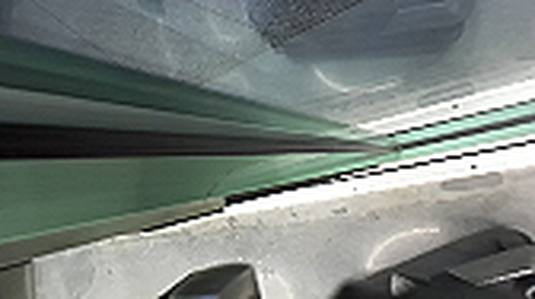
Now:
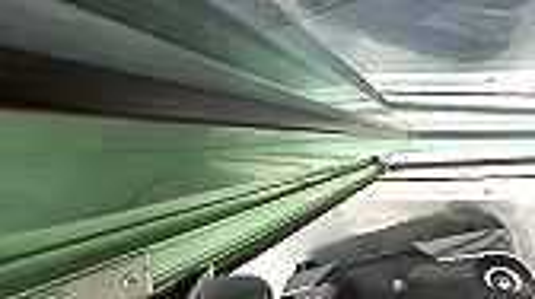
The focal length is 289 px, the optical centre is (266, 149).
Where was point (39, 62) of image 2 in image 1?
on the gripper
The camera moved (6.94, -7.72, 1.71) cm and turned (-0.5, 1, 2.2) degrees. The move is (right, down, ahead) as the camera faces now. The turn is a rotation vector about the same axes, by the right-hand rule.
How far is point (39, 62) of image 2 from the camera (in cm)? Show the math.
Match in image 1: it moves with the camera, so can't triangulate
Depth ≈ 9.5 cm
